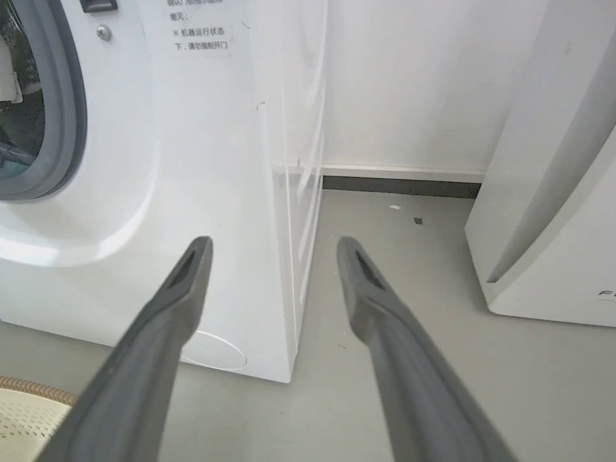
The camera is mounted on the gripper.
What depth would a depth sensor at the camera report for the spot at pixel 184,382? Report lengths in cm.

About 47.4 cm.

Can you estimate how far the spot at pixel 184,382 is from the spot at pixel 352,269? Report lengths in cm.

About 48.5 cm.

Work out how far the spot at pixel 458,362 is from the camera's viewpoint. Report lengths in cm.

About 51.4 cm.

Checking: how far is the spot at pixel 529,47 from my camera right now? Report lengths in cm.

About 57.6 cm.

State how much farther from the camera the spot at pixel 176,192 is than the spot at pixel 352,269. Report lengths in cm.

About 13.5 cm.

How distant is the spot at pixel 458,362 from the spot at pixel 529,47? Report lengths in cm.

About 54.5 cm.

From where the camera is, is the spot at pixel 234,144 the more distant one compared to the spot at pixel 553,315? Yes or no?

No.

How distant is the spot at pixel 176,192 from the spot at pixel 553,315? Report lengths in cm.

About 59.7 cm.

